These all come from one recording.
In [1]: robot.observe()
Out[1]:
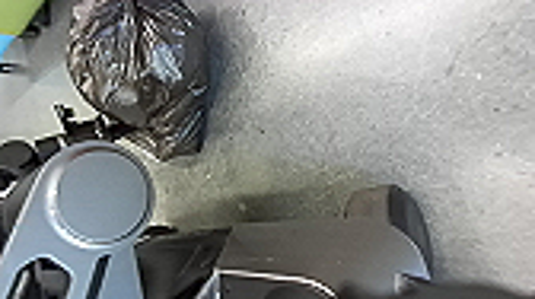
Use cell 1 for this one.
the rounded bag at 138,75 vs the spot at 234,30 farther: The spot at 234,30.
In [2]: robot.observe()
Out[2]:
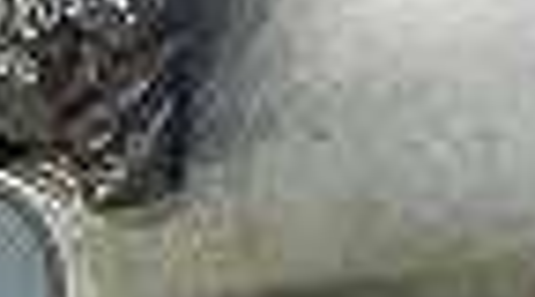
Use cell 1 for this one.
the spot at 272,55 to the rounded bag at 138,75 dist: 9.4 inches.
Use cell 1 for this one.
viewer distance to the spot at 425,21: 15.4 inches.
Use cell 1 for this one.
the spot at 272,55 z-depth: 21.1 inches.
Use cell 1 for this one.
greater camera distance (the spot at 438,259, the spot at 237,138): The spot at 237,138.
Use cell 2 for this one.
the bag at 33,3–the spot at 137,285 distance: 14.1 inches.
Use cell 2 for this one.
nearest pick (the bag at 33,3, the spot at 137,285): The bag at 33,3.
